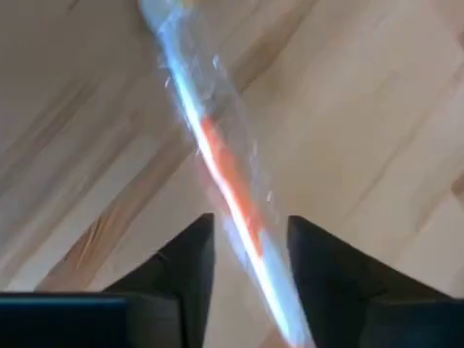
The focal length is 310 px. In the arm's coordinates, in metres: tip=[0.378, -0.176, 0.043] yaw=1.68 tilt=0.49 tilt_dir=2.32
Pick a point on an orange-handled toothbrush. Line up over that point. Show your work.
Orange-handled toothbrush: at (220, 166)
Where the gripper would land: (223, 219)
Error right in the image: about -0.002 m
Error up in the image: about 0.022 m
Image right, in the arm's axes = (cos(yaw), sin(yaw)) = (cos(1.68), sin(1.68)) = (-0.109, 0.994)
Image up, in the arm's axes = (-sin(yaw), cos(yaw)) = (-0.994, -0.109)
Move = error right * image right + error up * image up = -0.002 * (-0.109, 0.994) + 0.022 * (-0.994, -0.109) = (-0.022, -0.004) m
New position = tip + move = (0.378, -0.176) + (-0.022, -0.004) = (0.356, -0.180) m
Length of the move = sqrt((-0.022)^2 + (-0.004)^2) = 0.022 m
Lined up before the move (within 0.02 m)? 0.022 >= 0.02, so no
